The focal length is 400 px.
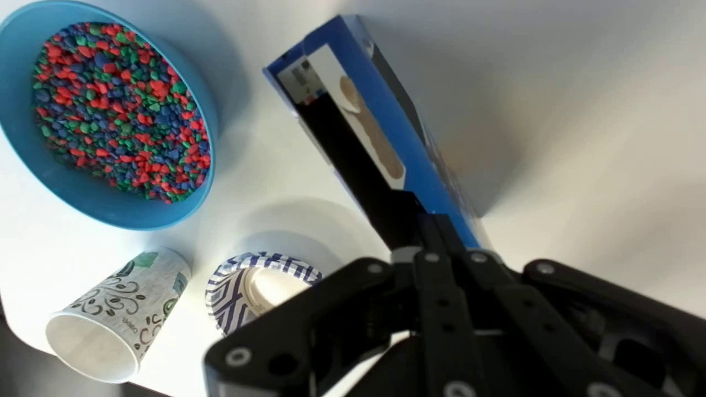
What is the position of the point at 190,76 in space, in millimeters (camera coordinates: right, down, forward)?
(-117, -87, 287)

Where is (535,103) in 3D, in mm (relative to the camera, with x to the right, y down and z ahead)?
(133, -71, 298)

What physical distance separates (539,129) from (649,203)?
0.356ft

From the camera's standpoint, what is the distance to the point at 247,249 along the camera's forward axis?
42.0 centimetres

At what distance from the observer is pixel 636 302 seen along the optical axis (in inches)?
4.09

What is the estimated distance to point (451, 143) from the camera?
0.325 m

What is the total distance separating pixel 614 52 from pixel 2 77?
17.14 inches

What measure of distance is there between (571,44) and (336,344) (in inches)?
10.57

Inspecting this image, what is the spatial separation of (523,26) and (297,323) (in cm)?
26.5

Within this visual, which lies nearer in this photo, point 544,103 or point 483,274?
point 483,274

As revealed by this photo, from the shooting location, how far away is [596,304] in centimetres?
10.5

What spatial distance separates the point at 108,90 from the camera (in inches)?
12.36

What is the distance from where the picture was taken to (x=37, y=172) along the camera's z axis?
0.334 meters

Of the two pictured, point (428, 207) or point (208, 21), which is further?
point (208, 21)

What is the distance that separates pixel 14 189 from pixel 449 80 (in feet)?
1.523

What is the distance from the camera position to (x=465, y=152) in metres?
0.327

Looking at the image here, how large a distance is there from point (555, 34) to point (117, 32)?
30.9 centimetres

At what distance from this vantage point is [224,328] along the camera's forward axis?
431 mm

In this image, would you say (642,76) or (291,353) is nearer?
(291,353)

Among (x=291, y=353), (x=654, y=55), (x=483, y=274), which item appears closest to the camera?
(x=291, y=353)

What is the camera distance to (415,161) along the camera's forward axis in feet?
0.570

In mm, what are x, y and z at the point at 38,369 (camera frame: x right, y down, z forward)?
(-913, 486, 1165)

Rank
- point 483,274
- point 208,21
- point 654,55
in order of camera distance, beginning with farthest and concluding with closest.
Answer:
point 208,21 > point 654,55 > point 483,274
